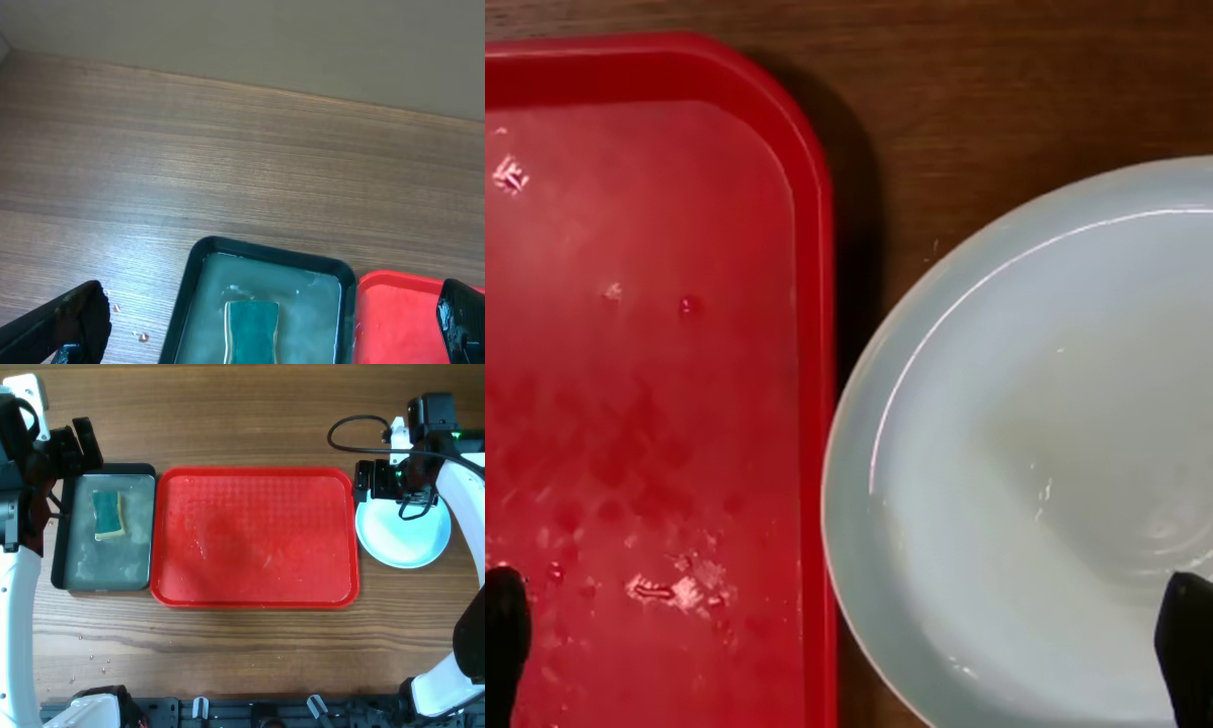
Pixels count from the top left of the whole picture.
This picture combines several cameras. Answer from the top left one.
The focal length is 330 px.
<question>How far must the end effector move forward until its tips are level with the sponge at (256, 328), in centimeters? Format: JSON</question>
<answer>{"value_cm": 16.9}</answer>
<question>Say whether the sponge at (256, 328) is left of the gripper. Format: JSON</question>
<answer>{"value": true}</answer>
